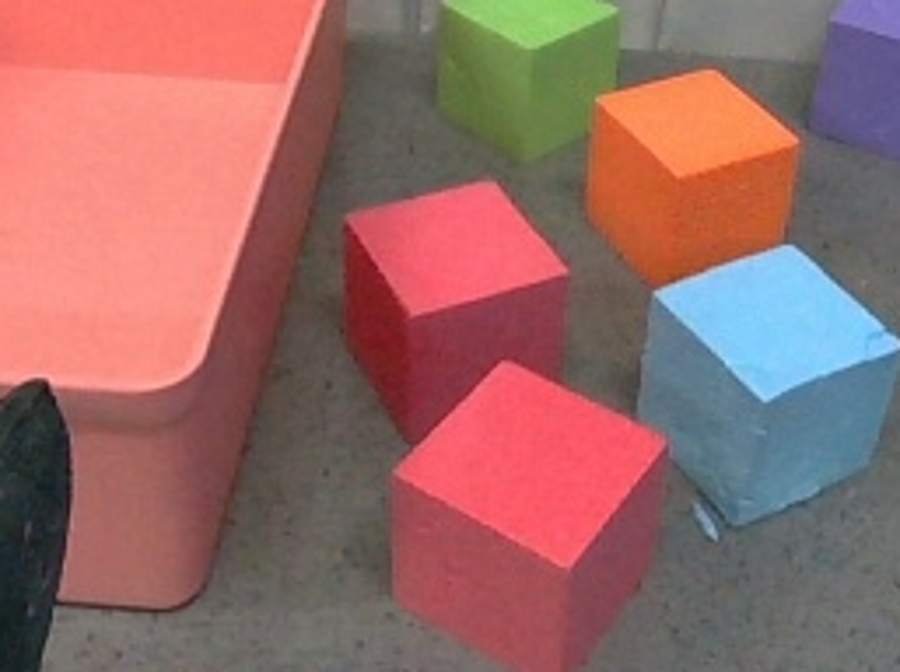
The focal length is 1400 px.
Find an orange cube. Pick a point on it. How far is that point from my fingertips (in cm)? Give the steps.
Where the fingertips would meet: at (653, 435), depth ≈ 10.2 cm
Orange cube: at (691, 176), depth ≈ 53.1 cm
Ahead = object depth - fingertip depth = 53.1 - 10.2 = 42.9 cm
Right of the fingertips ≈ 5.8 cm
Down from the fingertips ≈ -2.0 cm
Distance = √(ahead² + right² + down²) = √(42.9² + 5.8² + (-2.0)²) = 43.3 cm
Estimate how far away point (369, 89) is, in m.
0.686
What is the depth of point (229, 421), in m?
0.431
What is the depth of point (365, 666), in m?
0.409
